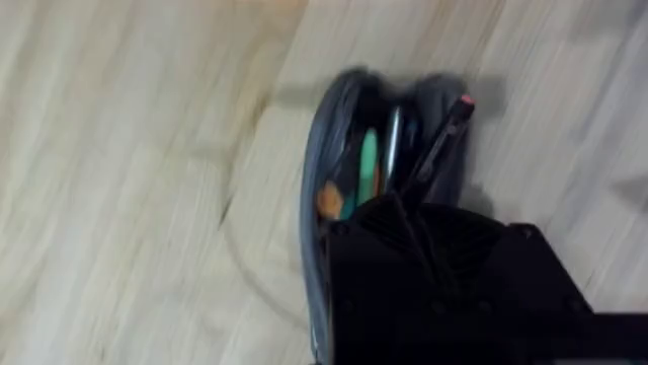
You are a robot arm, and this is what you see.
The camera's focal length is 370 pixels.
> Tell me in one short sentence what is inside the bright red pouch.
The pouch is dark grey, not bright red, and it holds slim items that look like pens.
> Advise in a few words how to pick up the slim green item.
Grip its sides gently and lift.
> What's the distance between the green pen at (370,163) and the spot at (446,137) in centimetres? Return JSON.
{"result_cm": 5.4}
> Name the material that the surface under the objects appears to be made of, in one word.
Wood
